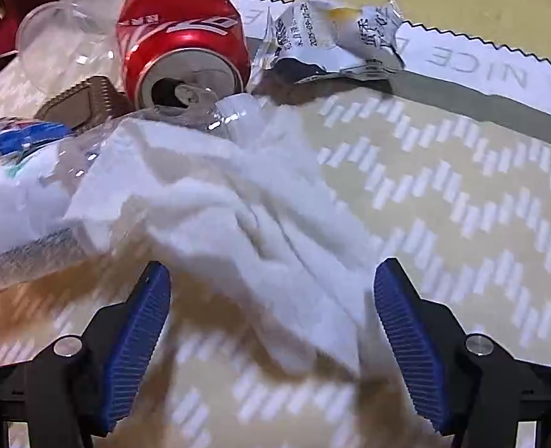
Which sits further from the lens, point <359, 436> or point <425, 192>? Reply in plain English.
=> Depth comparison of point <425, 192> and point <359, 436>: the farther is point <425, 192>.
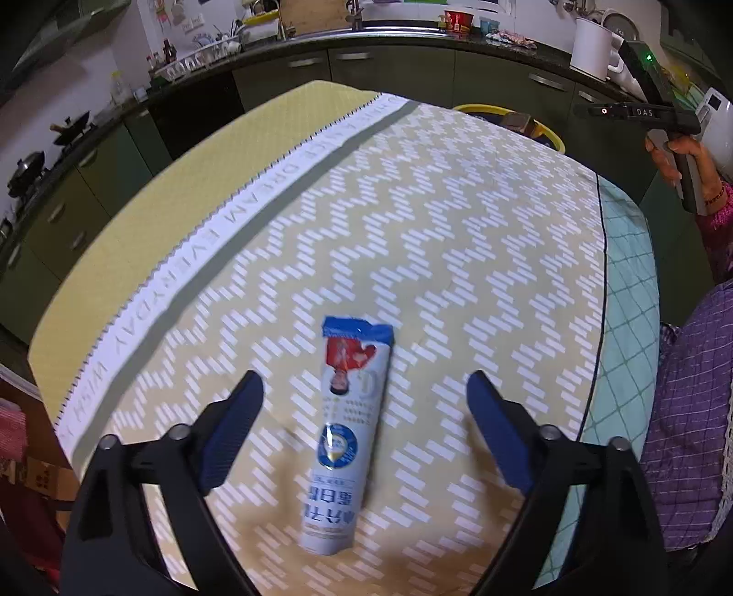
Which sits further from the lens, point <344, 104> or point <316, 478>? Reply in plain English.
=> Depth comparison of point <316, 478> and point <344, 104>: the farther is point <344, 104>.
